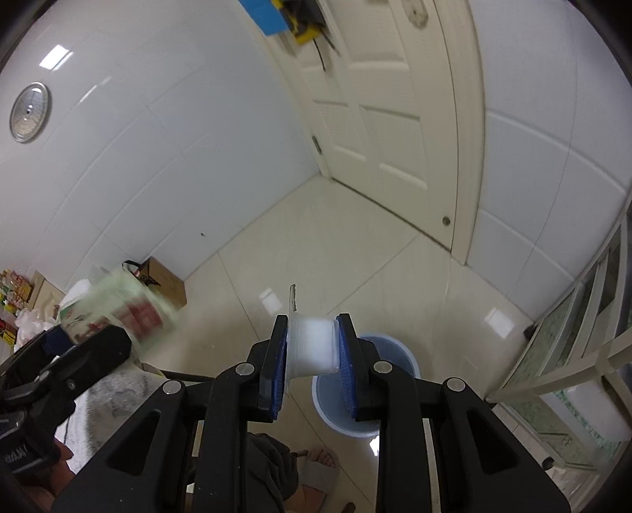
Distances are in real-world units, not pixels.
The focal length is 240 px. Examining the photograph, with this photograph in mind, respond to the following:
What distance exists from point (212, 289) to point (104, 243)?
2.219 feet

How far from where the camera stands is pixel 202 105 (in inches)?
34.36

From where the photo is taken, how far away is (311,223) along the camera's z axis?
121.5cm

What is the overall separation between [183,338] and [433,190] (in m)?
1.289

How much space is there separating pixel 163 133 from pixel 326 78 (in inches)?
29.48

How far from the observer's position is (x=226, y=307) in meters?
1.101

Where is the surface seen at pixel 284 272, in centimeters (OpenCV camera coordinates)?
(-11.6, 5.5, 109.9)

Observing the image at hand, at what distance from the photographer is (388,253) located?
3.145 feet

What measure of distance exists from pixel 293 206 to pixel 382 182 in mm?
559

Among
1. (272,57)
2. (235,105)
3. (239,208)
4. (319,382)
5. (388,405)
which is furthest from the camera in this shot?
(239,208)

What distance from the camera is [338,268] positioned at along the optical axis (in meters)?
1.006

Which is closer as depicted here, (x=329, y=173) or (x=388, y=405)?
(x=388, y=405)

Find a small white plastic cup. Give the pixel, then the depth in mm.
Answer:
(313, 351), 111 mm

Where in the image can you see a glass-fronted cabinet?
[572,355]

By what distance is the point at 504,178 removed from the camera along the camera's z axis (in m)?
0.417

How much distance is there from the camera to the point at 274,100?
1030mm

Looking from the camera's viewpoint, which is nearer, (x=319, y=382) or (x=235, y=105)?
(x=319, y=382)

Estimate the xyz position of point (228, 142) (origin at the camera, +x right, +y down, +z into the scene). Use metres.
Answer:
(-0.399, -0.579, 1.057)

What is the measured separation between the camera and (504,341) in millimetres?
576
